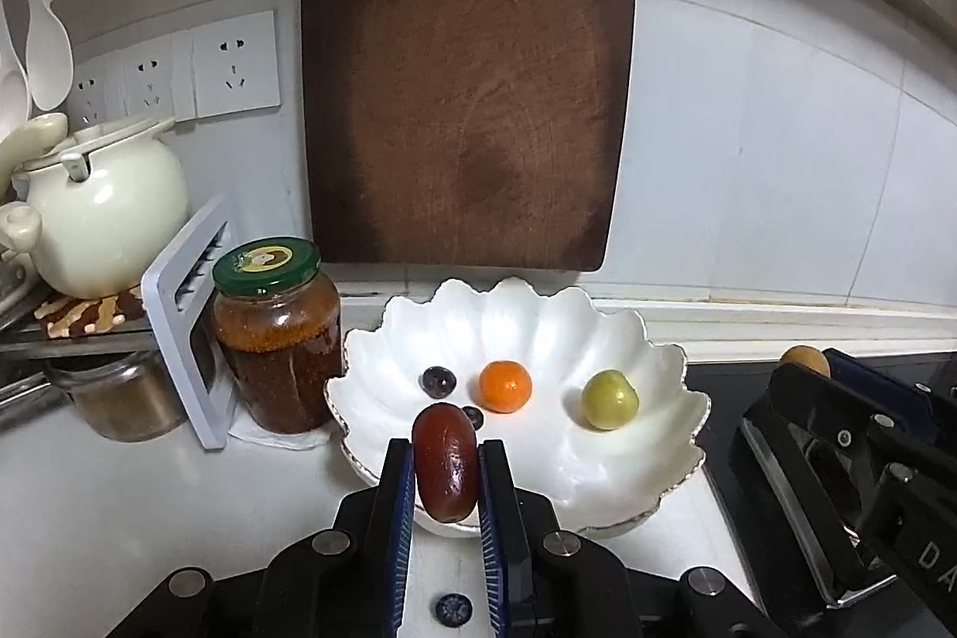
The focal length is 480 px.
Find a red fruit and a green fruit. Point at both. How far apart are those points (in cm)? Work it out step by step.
Red fruit: at (443, 436), depth ≈ 11.9 cm
Green fruit: at (611, 401), depth ≈ 35.3 cm
Difference across the image ≈ 13.4 cm
Depth difference = 35.3 − 11.9 = 23.4 cm
Distance = √(difference across the image² + depth difference²) = √(13.4² + 23.4²) = 27.0 cm
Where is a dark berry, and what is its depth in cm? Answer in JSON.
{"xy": [452, 611], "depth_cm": 24.6}
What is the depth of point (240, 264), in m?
0.32
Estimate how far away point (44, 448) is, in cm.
34.0
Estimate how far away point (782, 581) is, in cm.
24.1
